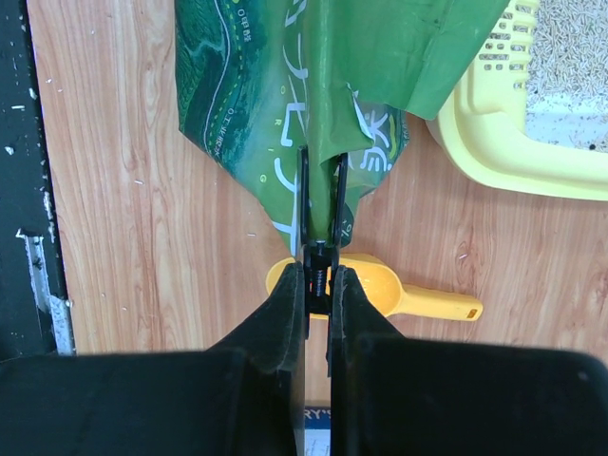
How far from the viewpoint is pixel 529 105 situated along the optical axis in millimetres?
373

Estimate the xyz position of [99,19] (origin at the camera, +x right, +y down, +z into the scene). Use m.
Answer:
(-0.143, -0.146, 0.288)

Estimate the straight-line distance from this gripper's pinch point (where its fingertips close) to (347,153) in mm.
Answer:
49

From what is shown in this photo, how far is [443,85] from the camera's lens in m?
0.173

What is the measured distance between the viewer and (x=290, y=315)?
0.096 meters

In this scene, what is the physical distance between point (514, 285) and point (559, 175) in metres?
0.183

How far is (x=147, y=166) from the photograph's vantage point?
321 millimetres

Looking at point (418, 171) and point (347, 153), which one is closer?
point (347, 153)

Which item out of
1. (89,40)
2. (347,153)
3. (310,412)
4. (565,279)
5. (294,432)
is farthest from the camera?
(565,279)

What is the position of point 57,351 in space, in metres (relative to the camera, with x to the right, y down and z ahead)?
(-0.205, 0.103, 0.345)

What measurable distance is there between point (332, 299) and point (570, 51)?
0.388 meters

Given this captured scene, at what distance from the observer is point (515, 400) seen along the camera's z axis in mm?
31

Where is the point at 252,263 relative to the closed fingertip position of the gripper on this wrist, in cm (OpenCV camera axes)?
(-4.4, 1.4, 21.1)

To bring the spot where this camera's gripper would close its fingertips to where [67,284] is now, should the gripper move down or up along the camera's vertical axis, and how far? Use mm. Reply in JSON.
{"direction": "down", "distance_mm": 28}

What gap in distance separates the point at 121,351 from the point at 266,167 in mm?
258

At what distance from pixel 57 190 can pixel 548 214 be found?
455 millimetres

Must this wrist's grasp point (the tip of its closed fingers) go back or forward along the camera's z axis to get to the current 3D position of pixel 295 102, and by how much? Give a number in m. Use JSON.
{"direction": "forward", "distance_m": 0.024}

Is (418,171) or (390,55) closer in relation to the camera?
(390,55)

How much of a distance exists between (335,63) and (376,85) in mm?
26

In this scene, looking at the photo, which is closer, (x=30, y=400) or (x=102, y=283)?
(x=30, y=400)

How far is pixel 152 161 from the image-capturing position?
32.1cm

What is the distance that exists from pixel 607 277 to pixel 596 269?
0.023m

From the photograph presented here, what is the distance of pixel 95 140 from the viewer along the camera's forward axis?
30.8 centimetres

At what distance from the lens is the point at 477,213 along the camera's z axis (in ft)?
1.302

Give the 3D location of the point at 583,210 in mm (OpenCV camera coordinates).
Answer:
(301, -19, 425)

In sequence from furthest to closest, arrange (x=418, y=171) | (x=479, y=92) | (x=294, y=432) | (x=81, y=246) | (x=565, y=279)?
(x=565, y=279)
(x=418, y=171)
(x=81, y=246)
(x=479, y=92)
(x=294, y=432)

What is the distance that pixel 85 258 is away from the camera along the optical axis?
330 millimetres
